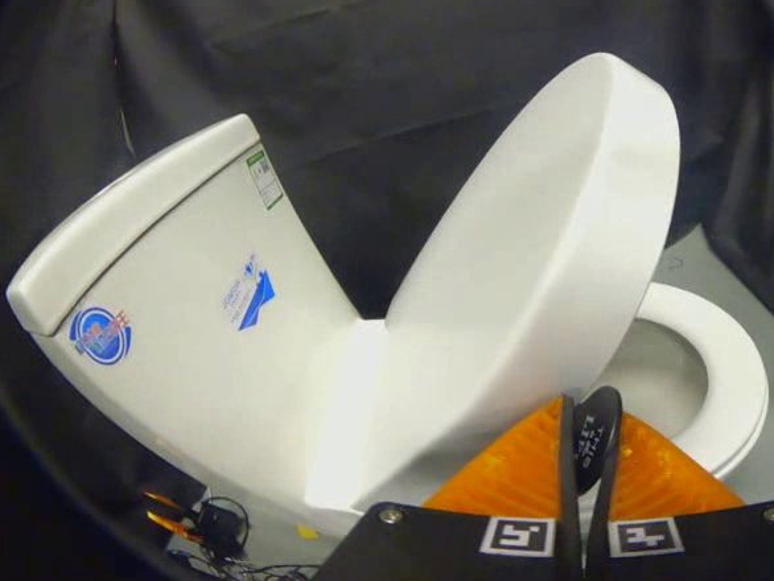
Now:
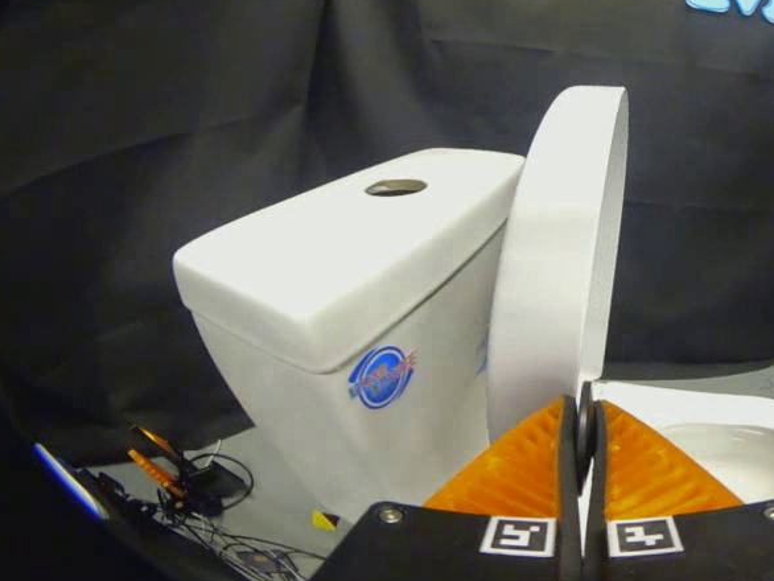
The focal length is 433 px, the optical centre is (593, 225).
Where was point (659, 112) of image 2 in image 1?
[450, 27]
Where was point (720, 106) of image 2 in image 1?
[510, 1]
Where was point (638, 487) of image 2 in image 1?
on the gripper
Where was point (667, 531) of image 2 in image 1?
on the gripper
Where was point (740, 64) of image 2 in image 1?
out of view
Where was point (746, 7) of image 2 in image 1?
out of view
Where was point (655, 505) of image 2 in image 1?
on the gripper
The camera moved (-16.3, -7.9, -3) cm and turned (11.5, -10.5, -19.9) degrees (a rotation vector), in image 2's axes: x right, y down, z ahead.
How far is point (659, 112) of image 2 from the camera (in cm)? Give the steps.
Same point in image 1: (450, 27)
Lens distortion: too large to triangulate
Depth by eye ≈ 102.6 cm
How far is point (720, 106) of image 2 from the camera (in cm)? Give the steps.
Same point in image 1: (510, 1)
Lens distortion: too large to triangulate
Depth by eye ≈ 103.2 cm
